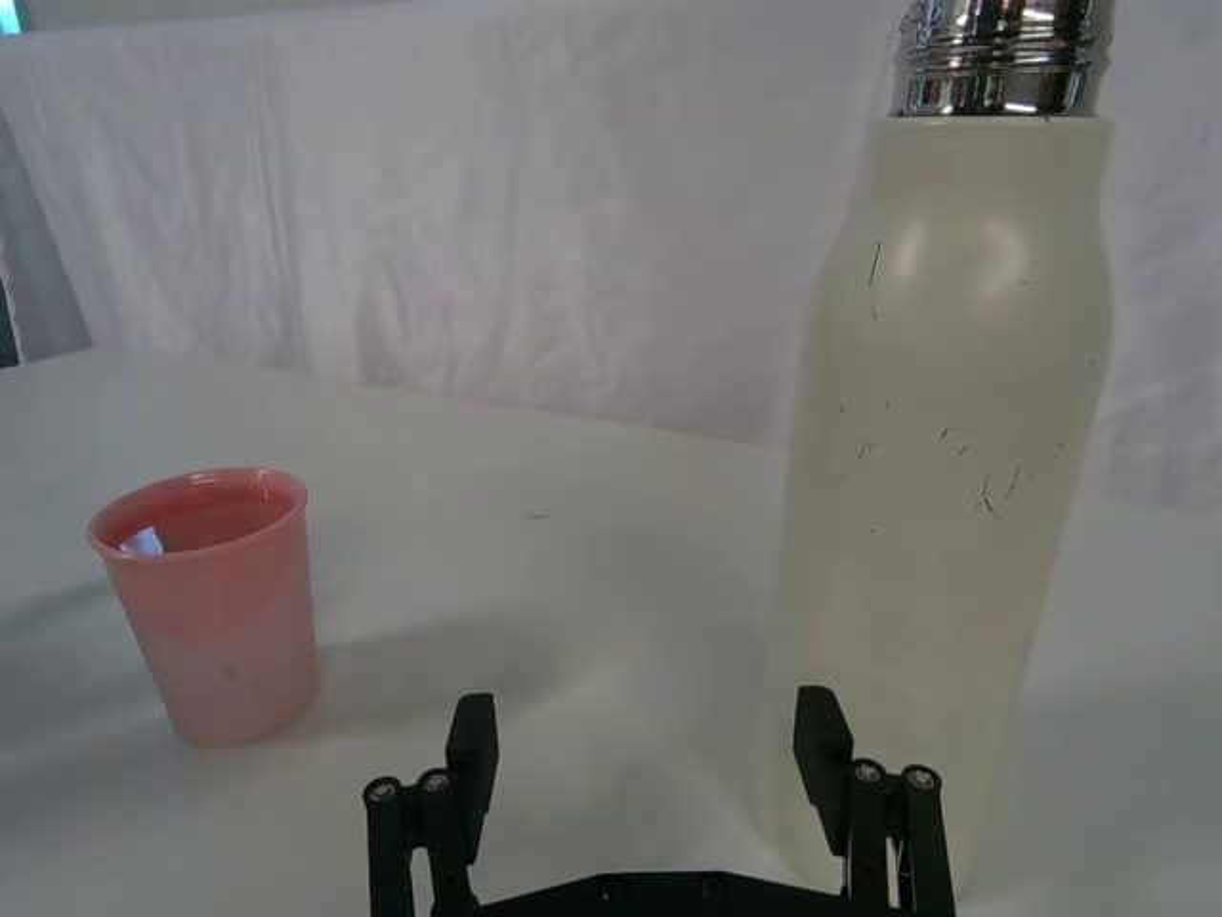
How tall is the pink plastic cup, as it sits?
8.2 centimetres
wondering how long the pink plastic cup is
9.9 centimetres
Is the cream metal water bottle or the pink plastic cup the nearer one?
the cream metal water bottle
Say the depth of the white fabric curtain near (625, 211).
57.8 centimetres
